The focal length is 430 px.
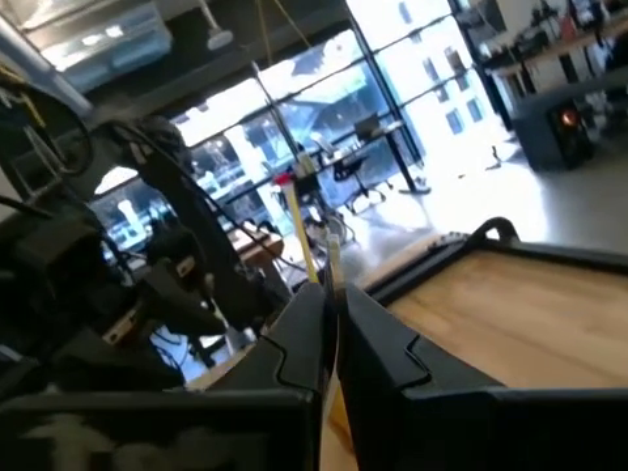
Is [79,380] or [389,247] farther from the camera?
[389,247]

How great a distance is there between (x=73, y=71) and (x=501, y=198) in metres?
3.643

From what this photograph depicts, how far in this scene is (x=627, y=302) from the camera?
0.448 meters

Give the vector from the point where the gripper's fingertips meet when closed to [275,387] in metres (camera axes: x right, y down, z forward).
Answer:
(-0.011, 0.003, -0.051)

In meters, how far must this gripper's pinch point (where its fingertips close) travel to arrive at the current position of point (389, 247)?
3.550

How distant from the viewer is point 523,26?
3593 millimetres

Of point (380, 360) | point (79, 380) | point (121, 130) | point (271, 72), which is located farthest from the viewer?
point (271, 72)

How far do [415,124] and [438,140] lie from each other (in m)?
0.329

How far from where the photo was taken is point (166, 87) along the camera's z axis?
4.072m

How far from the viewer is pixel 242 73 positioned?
4.314 m

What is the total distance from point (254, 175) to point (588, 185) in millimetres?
3050

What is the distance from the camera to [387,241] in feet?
12.378

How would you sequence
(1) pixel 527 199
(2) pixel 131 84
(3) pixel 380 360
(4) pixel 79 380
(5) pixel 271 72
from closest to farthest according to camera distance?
(3) pixel 380 360, (4) pixel 79 380, (1) pixel 527 199, (2) pixel 131 84, (5) pixel 271 72

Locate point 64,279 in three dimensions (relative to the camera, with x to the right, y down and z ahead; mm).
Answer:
(-171, 30, 284)

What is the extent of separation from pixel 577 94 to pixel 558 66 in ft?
2.273

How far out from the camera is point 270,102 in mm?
4552

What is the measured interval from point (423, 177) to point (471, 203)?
131.7cm

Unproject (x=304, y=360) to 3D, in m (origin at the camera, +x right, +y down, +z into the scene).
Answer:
(-0.002, 0.020, 0.067)

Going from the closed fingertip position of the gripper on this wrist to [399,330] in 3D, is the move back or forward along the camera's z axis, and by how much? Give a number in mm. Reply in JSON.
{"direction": "back", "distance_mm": 31}

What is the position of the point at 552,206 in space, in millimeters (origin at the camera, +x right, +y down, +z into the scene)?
(1560, -193, 2845)

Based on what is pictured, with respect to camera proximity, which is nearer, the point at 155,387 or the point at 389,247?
the point at 155,387

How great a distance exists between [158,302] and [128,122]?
0.318m

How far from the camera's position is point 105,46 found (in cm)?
344.0

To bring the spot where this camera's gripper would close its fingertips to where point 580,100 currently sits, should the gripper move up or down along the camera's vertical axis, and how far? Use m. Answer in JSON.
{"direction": "up", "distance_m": 1.016}

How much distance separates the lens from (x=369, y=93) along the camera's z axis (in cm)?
472.4

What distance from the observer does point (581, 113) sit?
3.216 m

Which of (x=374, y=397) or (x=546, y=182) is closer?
(x=374, y=397)
